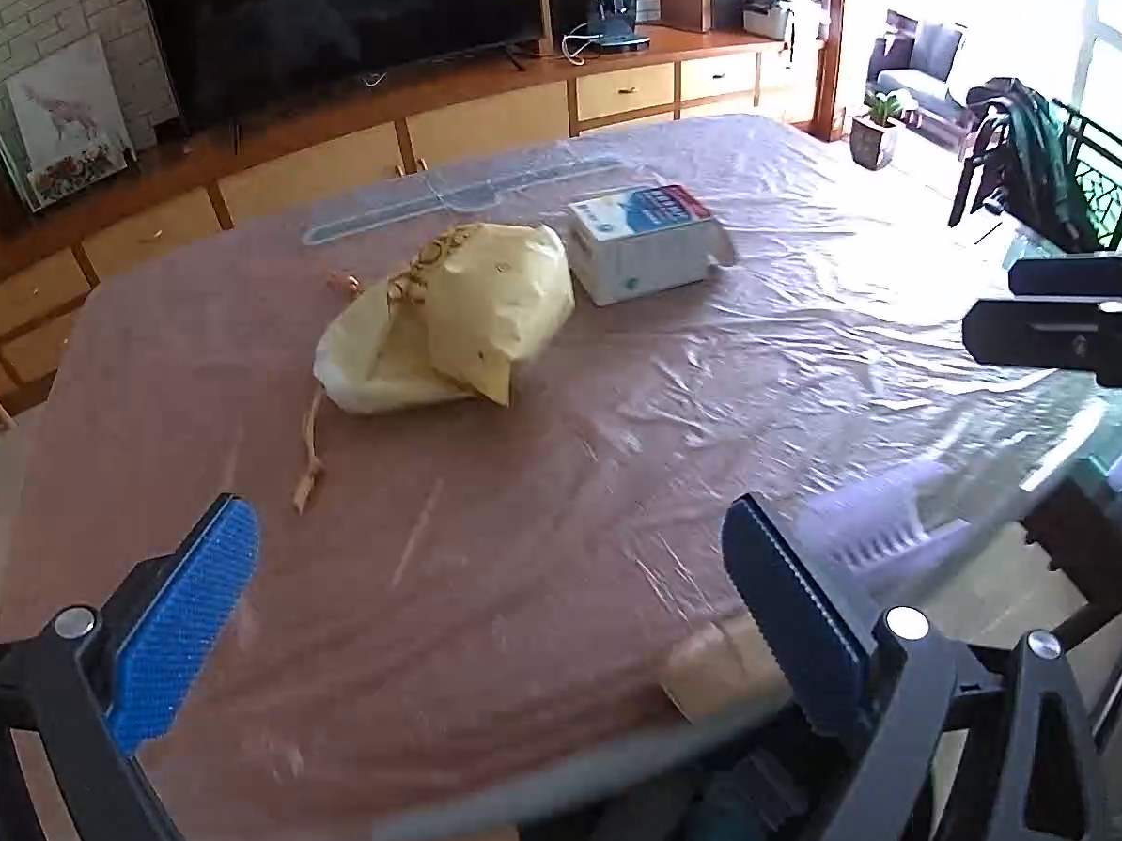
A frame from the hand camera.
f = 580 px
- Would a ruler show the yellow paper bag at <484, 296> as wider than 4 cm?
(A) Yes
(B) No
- A
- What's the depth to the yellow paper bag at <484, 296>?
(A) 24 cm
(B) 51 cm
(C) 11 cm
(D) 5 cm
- A
